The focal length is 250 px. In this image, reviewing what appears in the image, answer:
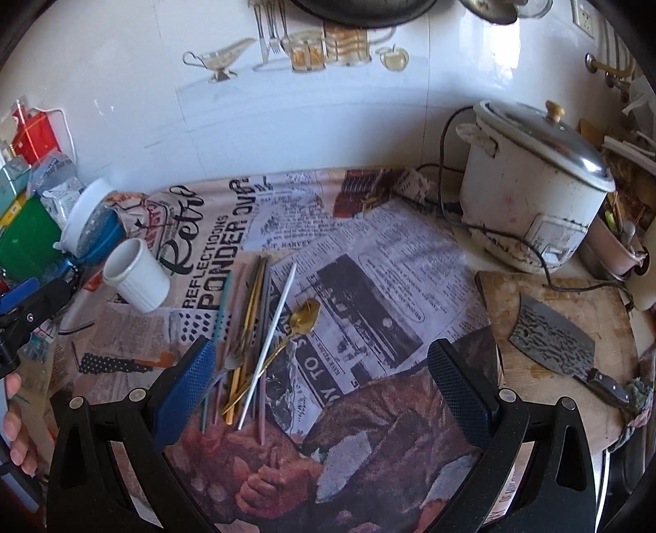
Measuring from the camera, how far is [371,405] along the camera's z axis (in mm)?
236

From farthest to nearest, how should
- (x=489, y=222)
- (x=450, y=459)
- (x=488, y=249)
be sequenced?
(x=488, y=249) → (x=489, y=222) → (x=450, y=459)

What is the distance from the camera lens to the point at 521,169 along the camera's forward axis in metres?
0.211

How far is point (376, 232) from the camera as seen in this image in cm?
39.4

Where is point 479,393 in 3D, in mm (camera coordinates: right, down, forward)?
(55, 42, 67)

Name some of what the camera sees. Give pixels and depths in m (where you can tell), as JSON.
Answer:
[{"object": "cleaver", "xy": [554, 340]}, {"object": "cutting board", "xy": [513, 295], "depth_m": 0.272}]

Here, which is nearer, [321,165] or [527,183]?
[527,183]

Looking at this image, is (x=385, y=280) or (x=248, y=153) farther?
(x=248, y=153)

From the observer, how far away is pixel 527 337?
0.227 m

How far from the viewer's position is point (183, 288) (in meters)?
0.360

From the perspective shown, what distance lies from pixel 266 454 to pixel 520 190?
418mm

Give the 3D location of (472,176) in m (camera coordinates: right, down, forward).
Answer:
(0.227, -0.141, 0.310)

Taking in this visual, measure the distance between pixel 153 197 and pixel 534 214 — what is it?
2.214 ft

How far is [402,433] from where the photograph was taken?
21.2cm

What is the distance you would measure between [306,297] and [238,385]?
0.142m

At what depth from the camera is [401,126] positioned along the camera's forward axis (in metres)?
0.376

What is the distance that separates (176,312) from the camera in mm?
332

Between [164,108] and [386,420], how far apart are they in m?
0.593
